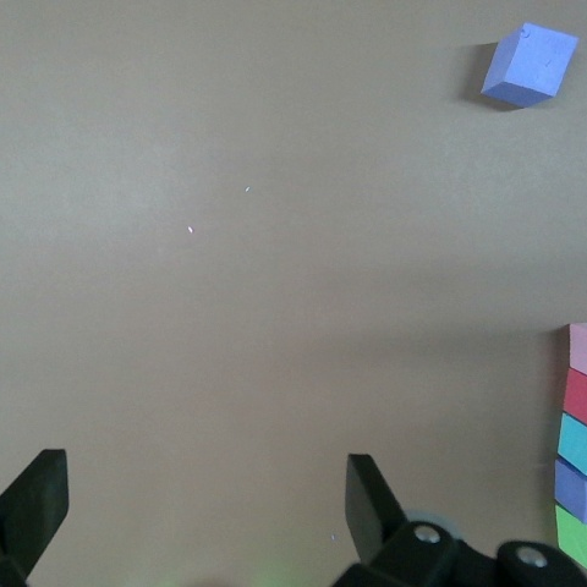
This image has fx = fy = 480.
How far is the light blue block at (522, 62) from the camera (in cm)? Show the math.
Real size ≈ 7.9 cm
Edges: (494, 53), (562, 77)
Size in pixels = √((562 - 494)² + (77 - 53)²) = 72 px
Distance = focal length · real size / size in pixels = 480 · 7.9 / 72 = 52.7 cm
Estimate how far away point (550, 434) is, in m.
0.636
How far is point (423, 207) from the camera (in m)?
0.595
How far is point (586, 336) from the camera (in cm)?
58.1
